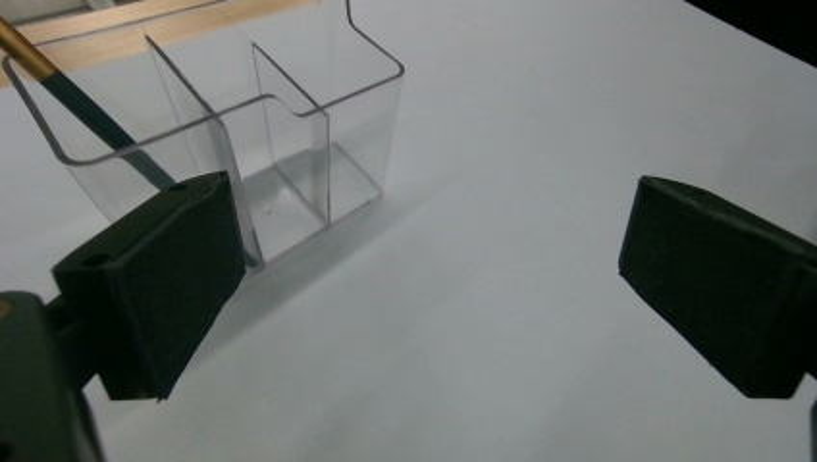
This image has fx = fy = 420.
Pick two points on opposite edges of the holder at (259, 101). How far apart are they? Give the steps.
Real size ≈ 12.2 cm
Opposite edges: (74, 176), (398, 97)
Apparent size = √((398 - 74)² + (176 - 97)²) = 333 px
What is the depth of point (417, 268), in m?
0.227
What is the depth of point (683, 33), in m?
0.431
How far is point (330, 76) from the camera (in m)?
0.223
